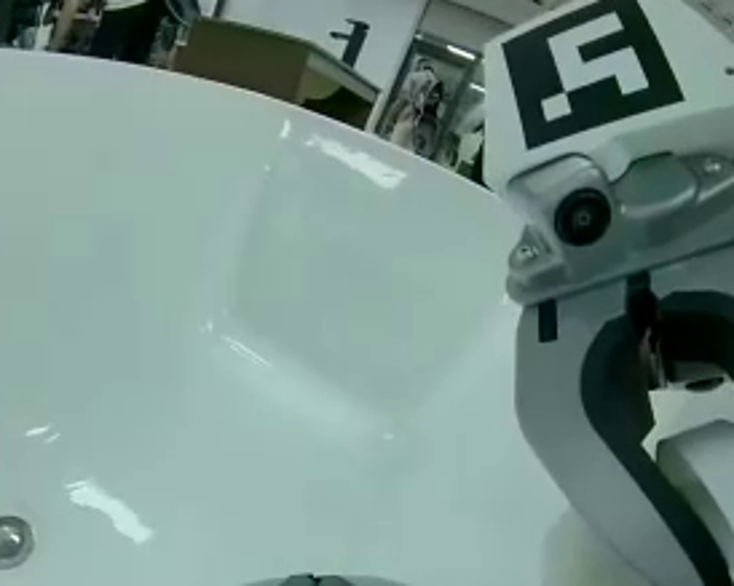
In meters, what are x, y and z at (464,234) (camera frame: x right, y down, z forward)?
(0.174, -0.107, 0.736)

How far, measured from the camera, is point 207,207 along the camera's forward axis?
2.239 ft

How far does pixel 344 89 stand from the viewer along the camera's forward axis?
1653 mm

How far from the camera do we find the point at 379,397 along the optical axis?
74.5 centimetres

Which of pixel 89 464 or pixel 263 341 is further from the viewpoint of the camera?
pixel 263 341

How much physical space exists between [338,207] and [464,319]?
1.014 ft

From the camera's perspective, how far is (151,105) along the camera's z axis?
50.2cm

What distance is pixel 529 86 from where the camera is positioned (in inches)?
5.57

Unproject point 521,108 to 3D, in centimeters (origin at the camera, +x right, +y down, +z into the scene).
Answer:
(5.5, -6.6, 14.2)

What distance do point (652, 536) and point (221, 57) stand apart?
151.1 cm

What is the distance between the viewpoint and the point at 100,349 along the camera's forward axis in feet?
1.704

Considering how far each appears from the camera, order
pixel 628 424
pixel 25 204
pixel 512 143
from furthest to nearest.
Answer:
1. pixel 25 204
2. pixel 512 143
3. pixel 628 424

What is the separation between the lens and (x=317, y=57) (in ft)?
3.993

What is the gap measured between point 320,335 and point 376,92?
4.641 feet

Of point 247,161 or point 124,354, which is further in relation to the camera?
point 247,161

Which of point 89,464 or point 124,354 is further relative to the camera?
point 124,354

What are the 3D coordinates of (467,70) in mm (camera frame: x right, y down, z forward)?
(1356, -2971, 5289)

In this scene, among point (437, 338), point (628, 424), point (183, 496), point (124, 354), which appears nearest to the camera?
point (628, 424)

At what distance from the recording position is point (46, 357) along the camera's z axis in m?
0.430

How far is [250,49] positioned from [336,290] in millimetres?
930

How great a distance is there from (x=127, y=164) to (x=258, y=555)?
55.0 centimetres

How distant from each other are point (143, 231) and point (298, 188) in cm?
31.8

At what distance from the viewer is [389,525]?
0.555 meters
